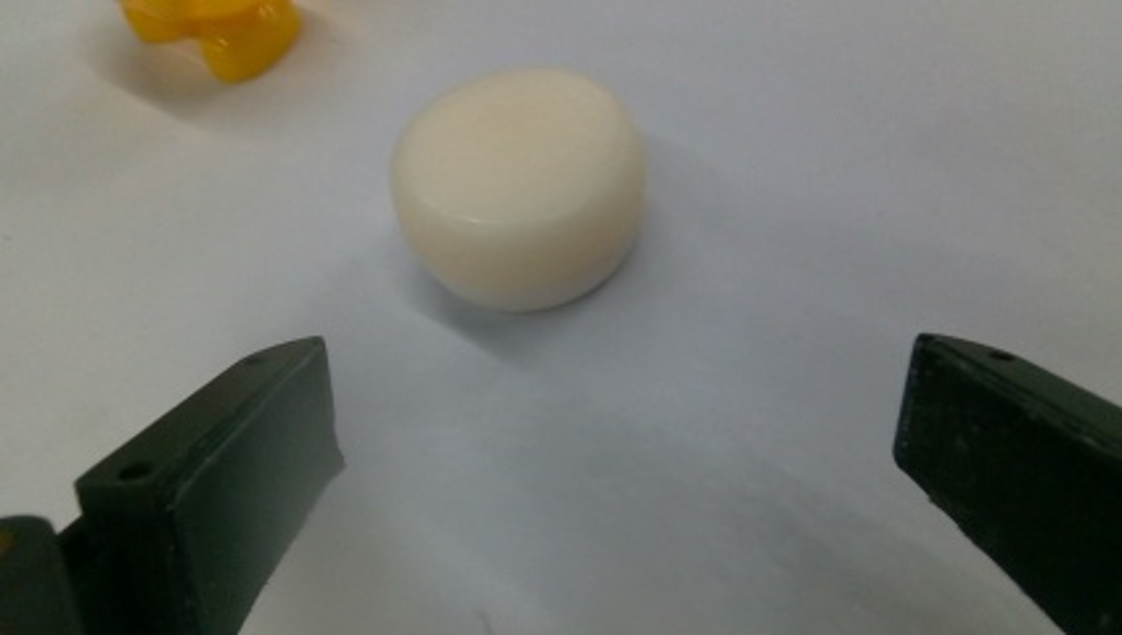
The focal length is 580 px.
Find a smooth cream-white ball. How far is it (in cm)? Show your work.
Pixel: (519, 165)
Opposite edges: (403, 230), (641, 151)
Size in the image = √((641 − 403)² + (230 − 151)²) = 251 px
Real size ≈ 6.3 cm
Depth = focal length × real size ÷ size in the image = 580 × 6.3 ÷ 251 = 14.6 cm
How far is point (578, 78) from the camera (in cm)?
15.7
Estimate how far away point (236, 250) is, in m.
0.19
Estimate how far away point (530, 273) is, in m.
0.14
